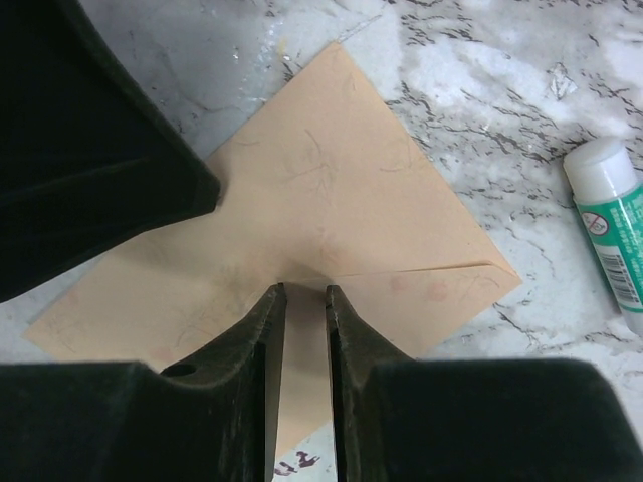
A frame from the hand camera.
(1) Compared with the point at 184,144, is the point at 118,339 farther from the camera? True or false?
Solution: true
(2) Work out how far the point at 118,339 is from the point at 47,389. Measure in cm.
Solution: Looks like 14.3 centimeters.
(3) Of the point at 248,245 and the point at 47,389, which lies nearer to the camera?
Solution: The point at 47,389 is closer.
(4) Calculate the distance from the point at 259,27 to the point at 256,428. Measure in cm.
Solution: Around 11.7 centimeters, point to point.
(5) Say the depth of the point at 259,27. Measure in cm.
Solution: 12.6 centimeters or so.
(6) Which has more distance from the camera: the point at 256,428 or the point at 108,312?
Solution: My answer is the point at 108,312.
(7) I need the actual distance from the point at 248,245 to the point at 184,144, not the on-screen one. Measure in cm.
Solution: ~4.7 centimeters
